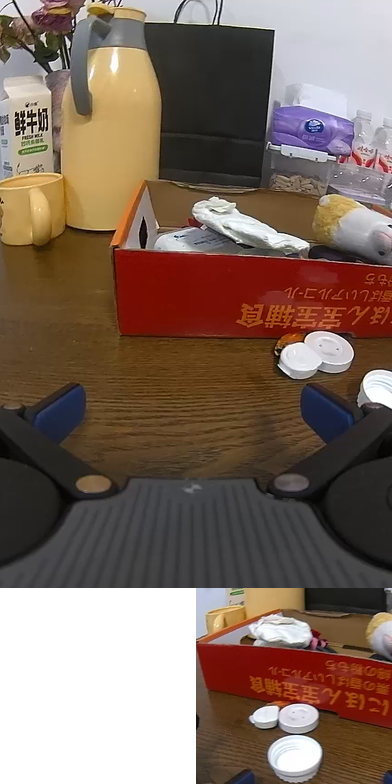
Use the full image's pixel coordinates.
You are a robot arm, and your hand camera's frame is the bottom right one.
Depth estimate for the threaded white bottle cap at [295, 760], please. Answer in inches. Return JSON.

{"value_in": 6.5}

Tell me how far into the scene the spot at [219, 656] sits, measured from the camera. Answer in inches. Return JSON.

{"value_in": 10.4}

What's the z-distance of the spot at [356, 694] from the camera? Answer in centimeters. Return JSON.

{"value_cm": 20.7}

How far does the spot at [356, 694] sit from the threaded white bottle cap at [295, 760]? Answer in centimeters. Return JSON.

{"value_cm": 8.6}

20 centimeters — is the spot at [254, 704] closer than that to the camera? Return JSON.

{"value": false}

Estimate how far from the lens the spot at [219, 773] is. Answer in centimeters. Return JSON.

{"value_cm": 17.6}

